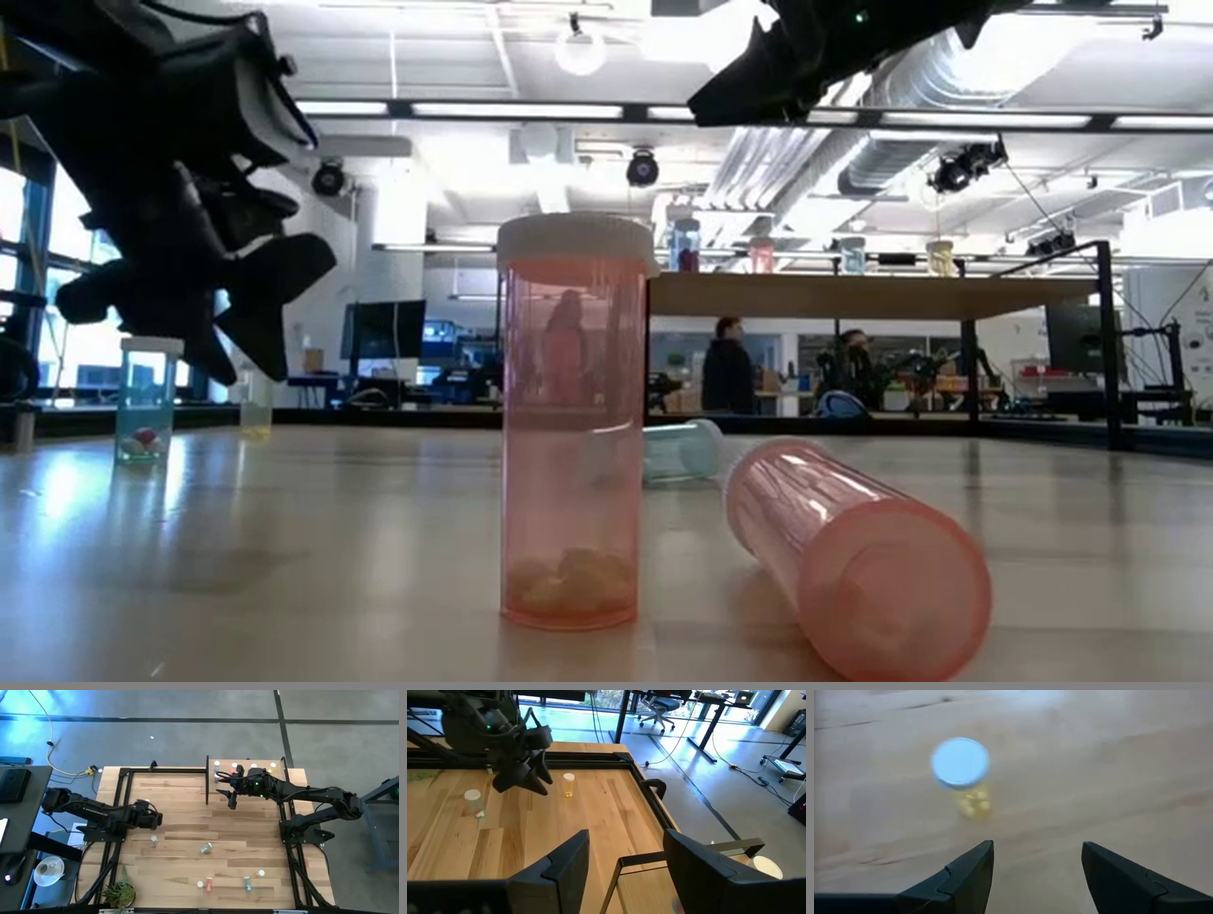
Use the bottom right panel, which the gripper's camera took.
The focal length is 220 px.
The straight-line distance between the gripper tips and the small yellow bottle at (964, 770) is 5 centimetres.
